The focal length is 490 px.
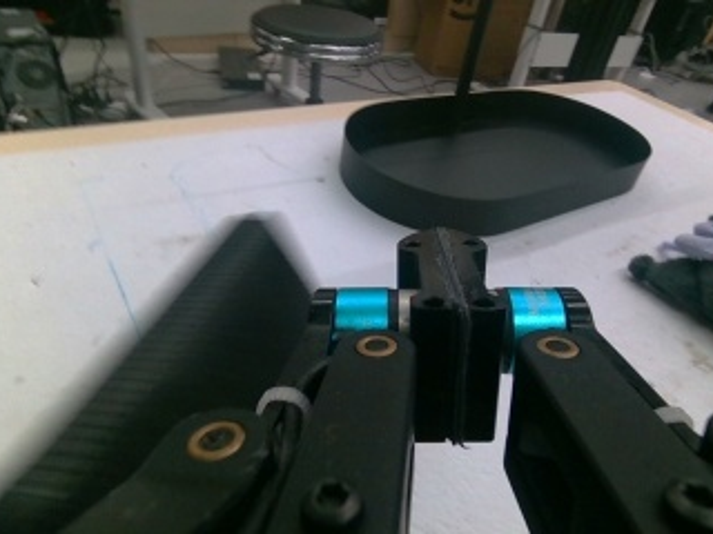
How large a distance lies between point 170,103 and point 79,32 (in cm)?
79.4

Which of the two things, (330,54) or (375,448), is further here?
(330,54)

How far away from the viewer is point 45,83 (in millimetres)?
1370

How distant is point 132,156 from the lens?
13.50 inches

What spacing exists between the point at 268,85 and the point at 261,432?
2.214 m

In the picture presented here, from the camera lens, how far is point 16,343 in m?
0.215

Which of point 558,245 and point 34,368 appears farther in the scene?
point 558,245

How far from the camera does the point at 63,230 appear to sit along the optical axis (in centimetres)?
27.5

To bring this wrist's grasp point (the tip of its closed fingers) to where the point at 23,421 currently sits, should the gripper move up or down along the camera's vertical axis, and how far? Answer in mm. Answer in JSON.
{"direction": "down", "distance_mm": 50}

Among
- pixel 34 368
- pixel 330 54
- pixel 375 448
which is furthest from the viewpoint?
pixel 330 54

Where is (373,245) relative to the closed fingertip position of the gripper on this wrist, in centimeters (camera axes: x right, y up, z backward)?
(-0.8, 2.0, -18.4)

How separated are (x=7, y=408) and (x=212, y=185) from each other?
0.579 ft

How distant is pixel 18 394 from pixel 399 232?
0.683 ft

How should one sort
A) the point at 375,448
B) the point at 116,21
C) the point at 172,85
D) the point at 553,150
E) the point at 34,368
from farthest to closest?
the point at 116,21 → the point at 172,85 → the point at 553,150 → the point at 34,368 → the point at 375,448

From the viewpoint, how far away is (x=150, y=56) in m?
2.224

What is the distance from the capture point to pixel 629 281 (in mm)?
299

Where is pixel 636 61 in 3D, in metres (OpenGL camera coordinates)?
(1.976, 1.459, -3.248)

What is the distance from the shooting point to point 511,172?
1.300 feet

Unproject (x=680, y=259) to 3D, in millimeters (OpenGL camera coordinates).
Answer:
(200, 5, -281)

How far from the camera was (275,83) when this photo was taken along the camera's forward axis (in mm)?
2081

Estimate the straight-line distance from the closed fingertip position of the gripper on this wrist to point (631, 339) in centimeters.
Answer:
20.1

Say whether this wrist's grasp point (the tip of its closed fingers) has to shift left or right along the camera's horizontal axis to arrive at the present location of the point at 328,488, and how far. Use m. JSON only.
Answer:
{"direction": "left", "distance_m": 0.022}

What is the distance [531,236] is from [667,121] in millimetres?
385

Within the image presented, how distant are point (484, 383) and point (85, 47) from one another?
2626 millimetres

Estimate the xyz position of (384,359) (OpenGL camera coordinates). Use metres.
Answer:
(0.004, -0.014, -0.073)

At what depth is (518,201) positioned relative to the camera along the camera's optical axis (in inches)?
12.21

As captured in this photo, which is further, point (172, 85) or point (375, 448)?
point (172, 85)
